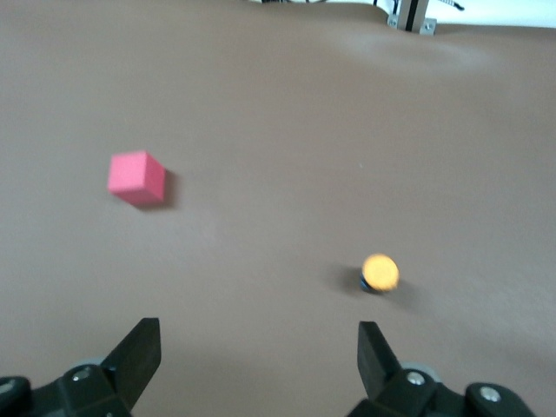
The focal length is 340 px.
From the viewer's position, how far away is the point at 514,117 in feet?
1.599

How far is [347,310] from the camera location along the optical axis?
1.463ft

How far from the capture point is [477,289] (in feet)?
1.401

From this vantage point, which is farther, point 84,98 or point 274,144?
point 84,98

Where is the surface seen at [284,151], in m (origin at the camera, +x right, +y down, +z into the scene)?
(0.006, -0.097, 0.538)

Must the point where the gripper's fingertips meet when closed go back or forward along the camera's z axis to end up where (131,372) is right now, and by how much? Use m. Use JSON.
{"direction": "back", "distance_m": 0.041}

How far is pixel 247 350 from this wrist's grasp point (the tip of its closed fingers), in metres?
0.315

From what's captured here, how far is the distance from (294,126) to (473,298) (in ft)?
1.167

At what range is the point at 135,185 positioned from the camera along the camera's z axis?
494 mm

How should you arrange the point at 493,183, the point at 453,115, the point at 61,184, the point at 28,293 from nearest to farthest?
1. the point at 493,183
2. the point at 453,115
3. the point at 28,293
4. the point at 61,184

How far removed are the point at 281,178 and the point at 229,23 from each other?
13.82 inches

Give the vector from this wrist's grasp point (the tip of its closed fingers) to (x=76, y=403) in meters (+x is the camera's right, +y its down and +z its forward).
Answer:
(-0.046, -0.009, -0.072)

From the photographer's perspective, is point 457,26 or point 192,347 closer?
point 192,347

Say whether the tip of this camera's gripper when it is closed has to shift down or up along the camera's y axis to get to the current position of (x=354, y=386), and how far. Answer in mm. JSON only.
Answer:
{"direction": "down", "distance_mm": 154}

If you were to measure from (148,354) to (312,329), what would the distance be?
337 millimetres

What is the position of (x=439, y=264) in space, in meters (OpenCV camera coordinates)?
(0.210, 0.069, 0.444)

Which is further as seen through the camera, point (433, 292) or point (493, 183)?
point (493, 183)

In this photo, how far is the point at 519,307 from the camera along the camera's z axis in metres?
0.413

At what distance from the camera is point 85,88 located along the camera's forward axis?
0.662 m

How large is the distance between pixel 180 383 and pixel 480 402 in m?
0.447

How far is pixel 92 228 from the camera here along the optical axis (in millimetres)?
556

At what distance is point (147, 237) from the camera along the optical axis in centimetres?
53.2

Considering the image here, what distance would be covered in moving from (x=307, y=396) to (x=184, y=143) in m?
0.431

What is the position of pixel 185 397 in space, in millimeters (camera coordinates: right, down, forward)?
(-127, 248, 447)

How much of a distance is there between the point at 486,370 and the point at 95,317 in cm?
53.6

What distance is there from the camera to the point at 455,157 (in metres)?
0.485

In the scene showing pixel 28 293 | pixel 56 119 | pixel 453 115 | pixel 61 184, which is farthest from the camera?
pixel 56 119
